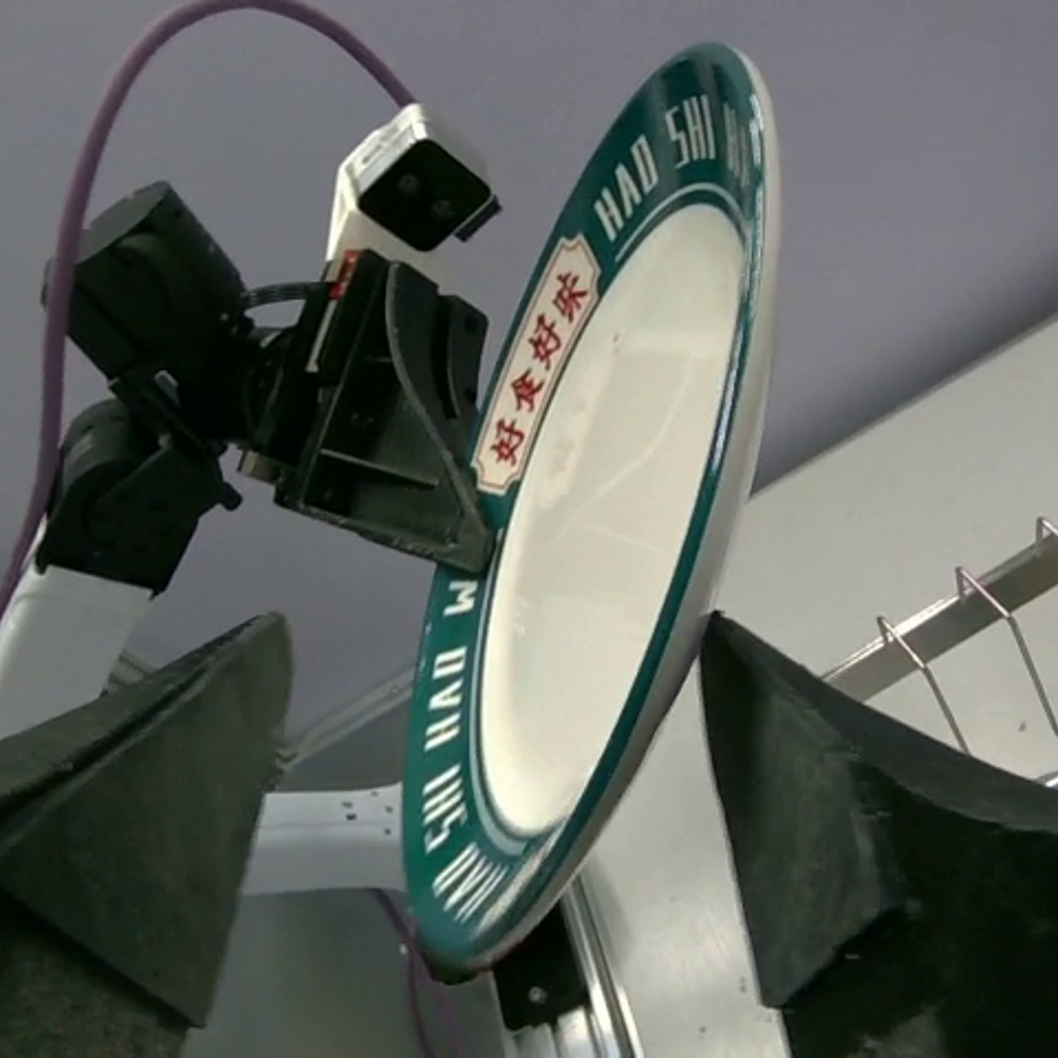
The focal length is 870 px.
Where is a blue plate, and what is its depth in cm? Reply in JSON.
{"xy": [624, 402], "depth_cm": 21.6}
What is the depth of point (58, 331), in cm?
31.0
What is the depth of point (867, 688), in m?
0.66
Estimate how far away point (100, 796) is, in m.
0.08
